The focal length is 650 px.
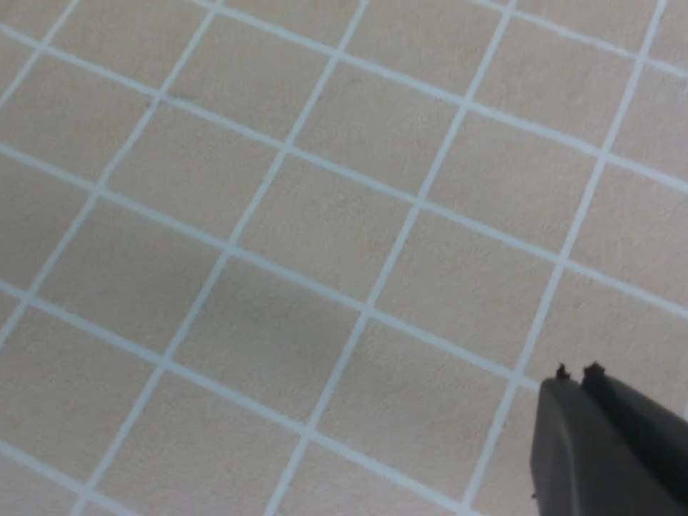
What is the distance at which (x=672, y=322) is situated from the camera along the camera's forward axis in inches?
7.94

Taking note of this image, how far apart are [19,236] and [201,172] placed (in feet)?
0.207

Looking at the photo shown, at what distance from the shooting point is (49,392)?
7.59 inches

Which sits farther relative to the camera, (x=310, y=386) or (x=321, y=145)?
(x=321, y=145)

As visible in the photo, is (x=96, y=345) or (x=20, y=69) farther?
(x=20, y=69)

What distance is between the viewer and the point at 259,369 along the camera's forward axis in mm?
196

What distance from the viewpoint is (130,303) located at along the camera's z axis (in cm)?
20.2

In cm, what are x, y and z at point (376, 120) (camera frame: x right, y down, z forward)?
(1.1, -4.7, 22.4)

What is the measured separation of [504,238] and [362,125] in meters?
0.061

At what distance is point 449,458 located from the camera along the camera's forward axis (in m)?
0.188

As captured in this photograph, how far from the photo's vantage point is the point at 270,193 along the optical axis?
0.707ft

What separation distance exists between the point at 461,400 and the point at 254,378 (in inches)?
2.44

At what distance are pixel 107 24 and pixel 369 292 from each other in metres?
0.140

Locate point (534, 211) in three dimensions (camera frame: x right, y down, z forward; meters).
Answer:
(0.061, -0.015, 0.214)

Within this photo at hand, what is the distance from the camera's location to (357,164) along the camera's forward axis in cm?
21.9

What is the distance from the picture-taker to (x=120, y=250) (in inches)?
8.21

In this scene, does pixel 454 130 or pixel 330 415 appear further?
pixel 454 130

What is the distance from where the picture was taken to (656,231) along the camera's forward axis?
0.211m

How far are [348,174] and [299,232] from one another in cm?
2.6

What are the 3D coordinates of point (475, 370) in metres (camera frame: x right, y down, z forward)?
(0.039, 0.034, 0.196)
